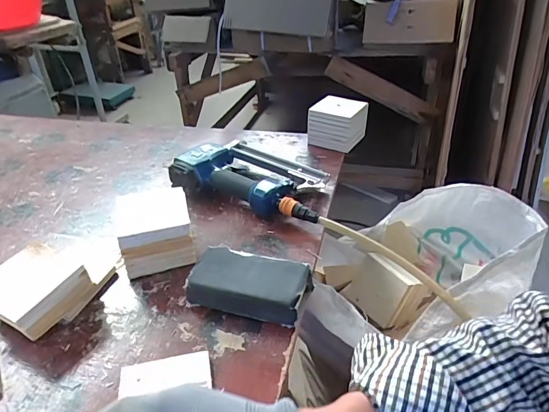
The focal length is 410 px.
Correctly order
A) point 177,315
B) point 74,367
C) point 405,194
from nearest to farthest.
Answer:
point 74,367 < point 177,315 < point 405,194

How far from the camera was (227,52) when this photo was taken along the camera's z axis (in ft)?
4.88

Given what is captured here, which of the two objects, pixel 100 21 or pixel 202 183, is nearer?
pixel 202 183

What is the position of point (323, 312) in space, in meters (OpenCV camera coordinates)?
(0.071, 0.157, 0.606)

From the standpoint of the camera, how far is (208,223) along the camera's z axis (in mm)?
632

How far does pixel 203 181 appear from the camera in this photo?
0.67m

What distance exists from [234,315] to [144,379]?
0.12m

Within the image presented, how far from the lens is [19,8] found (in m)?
1.41

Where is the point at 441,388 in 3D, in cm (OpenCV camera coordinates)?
(11.4, 12.5, 28.1)

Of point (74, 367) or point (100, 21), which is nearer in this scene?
point (74, 367)

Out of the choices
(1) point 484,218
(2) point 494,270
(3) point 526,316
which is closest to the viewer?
(3) point 526,316

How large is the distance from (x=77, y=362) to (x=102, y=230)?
23.0 cm

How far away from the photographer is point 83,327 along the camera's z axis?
478 millimetres

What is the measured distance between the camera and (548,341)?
310 millimetres

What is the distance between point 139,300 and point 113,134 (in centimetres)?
49.1

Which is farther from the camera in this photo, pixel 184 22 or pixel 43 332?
pixel 184 22

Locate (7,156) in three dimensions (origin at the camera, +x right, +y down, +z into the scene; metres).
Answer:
(-0.532, -0.098, 0.819)

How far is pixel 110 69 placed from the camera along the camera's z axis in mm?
2557

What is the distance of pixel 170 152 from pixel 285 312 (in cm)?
47.3

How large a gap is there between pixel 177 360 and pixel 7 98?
5.656 feet

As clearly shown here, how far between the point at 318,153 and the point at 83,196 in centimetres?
42.9

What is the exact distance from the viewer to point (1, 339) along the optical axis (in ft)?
1.55

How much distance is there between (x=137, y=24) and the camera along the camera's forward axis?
8.365 feet
